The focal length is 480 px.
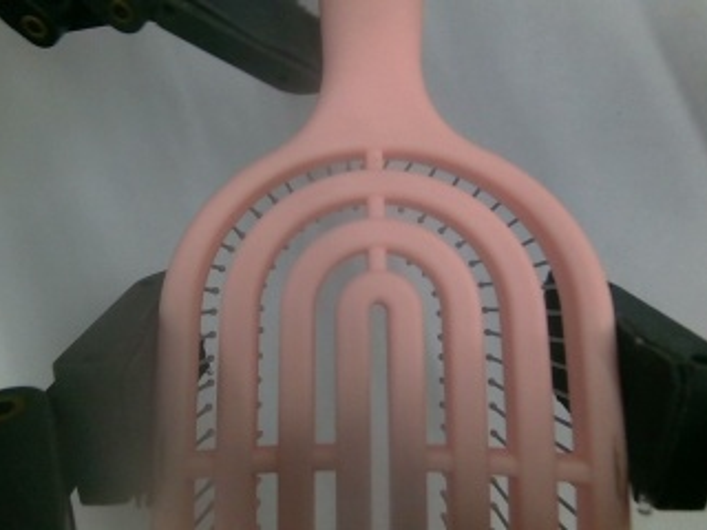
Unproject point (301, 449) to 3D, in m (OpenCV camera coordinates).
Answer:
(-0.007, 0.025, 0.065)

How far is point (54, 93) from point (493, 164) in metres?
0.187

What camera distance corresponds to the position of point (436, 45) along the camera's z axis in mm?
187

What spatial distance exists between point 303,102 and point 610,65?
0.118 meters

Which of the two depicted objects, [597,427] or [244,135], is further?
[244,135]

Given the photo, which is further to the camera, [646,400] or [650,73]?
[650,73]

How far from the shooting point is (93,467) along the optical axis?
60 mm

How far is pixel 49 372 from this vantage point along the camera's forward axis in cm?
17.8

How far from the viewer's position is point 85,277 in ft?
0.590

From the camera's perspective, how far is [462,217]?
0.073 meters

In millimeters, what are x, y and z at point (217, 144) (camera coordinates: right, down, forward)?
(-53, -47, 183)

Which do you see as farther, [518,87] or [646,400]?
[518,87]

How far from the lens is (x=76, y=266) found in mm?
180

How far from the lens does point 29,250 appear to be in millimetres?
181

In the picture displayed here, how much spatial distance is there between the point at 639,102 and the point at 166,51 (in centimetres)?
18.3

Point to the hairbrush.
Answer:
[376, 332]

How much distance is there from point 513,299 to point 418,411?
2.1 centimetres

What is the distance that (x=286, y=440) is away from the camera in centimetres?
6.6
